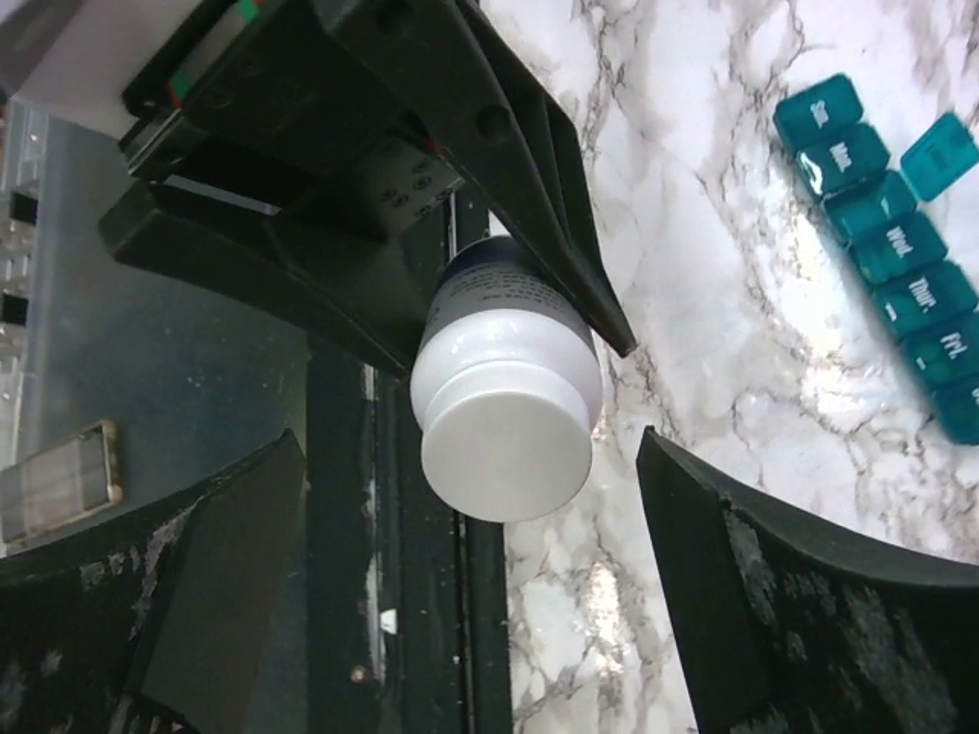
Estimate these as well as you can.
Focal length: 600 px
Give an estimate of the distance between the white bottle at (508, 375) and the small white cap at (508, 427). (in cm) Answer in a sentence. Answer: The white bottle at (508, 375) and the small white cap at (508, 427) are 1.1 centimeters apart.
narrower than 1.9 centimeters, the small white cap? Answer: no
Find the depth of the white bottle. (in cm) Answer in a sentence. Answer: From the viewpoint of this photo, the white bottle is 13.2 centimeters away.
